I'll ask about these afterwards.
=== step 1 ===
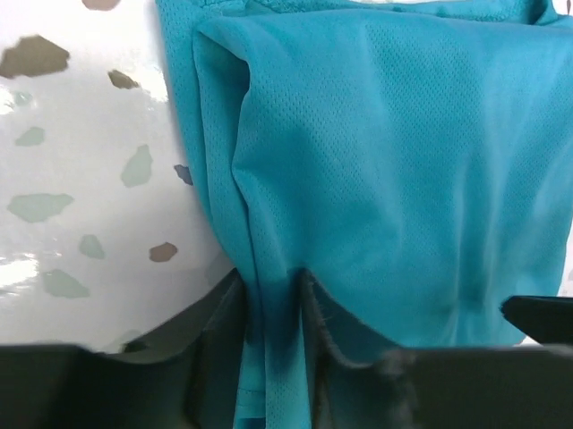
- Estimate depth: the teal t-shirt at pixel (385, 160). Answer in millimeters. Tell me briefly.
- Approximately 141mm.
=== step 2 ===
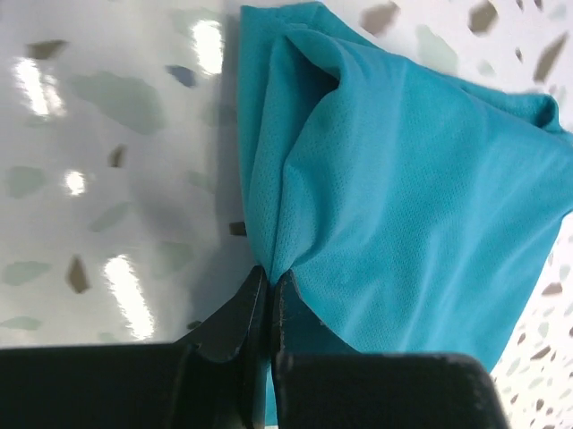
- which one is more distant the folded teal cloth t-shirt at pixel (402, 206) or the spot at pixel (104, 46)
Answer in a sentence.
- I think the folded teal cloth t-shirt at pixel (402, 206).
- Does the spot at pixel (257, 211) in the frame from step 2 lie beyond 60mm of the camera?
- yes
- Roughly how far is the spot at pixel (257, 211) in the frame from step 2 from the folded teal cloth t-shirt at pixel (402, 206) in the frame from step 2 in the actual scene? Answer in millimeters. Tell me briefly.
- Best guess: 85mm.
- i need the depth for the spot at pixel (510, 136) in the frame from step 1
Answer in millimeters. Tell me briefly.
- Roughly 164mm.
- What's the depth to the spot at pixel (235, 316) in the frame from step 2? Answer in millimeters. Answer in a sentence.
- Its depth is about 91mm.
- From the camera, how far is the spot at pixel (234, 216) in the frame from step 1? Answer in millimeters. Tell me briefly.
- Approximately 128mm.
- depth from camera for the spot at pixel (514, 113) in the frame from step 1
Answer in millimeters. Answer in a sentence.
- It's about 159mm away.
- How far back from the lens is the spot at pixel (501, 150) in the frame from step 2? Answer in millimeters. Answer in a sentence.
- I'd say 193mm.
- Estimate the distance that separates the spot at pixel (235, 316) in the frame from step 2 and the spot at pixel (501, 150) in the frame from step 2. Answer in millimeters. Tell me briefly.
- Around 178mm.
